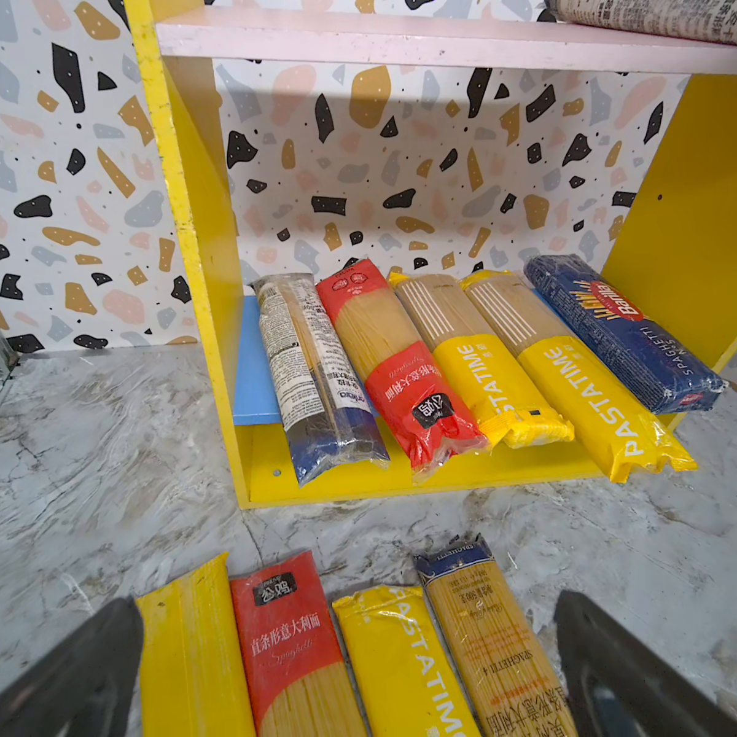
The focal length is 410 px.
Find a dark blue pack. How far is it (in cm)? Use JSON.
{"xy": [672, 382], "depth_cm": 38.5}
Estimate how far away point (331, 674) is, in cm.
34.2
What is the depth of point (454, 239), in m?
0.686
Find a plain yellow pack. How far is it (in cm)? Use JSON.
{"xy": [623, 436], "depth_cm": 34.4}
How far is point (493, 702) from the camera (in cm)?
33.9
